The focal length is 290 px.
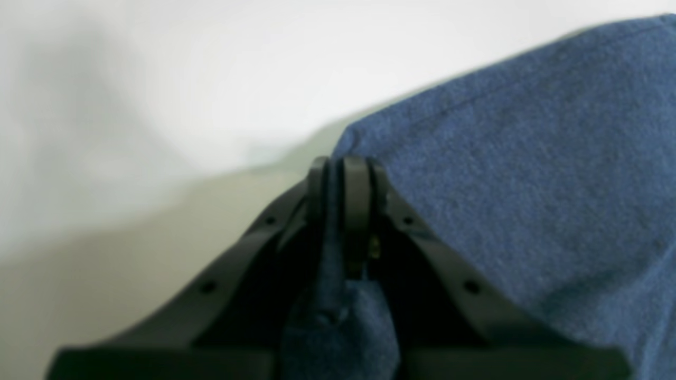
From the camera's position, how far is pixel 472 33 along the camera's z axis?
0.138 metres

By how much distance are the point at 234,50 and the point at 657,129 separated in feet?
0.726

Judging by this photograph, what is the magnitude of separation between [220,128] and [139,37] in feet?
0.165

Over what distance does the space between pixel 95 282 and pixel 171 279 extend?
0.098 feet

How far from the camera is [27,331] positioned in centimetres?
10.8

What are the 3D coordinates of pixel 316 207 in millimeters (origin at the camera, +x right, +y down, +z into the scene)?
(-9, 5, 91)

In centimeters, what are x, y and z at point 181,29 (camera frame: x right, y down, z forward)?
(-6.8, -6.8, 11.9)

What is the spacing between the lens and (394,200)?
0.096 meters

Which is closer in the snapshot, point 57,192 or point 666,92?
point 57,192

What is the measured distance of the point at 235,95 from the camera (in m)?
0.120

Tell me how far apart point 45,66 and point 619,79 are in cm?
27.3

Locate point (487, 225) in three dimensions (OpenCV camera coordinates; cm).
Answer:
(6.6, 1.5, 13.1)

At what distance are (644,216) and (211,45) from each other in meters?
0.220

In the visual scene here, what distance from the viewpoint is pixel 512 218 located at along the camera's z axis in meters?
0.132

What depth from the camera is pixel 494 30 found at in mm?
140

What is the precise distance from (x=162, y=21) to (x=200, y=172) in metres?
0.065

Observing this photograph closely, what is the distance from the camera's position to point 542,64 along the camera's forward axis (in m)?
0.150

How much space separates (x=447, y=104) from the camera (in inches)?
5.25

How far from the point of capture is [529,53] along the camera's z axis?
0.146 m

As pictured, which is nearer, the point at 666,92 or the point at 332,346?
the point at 332,346
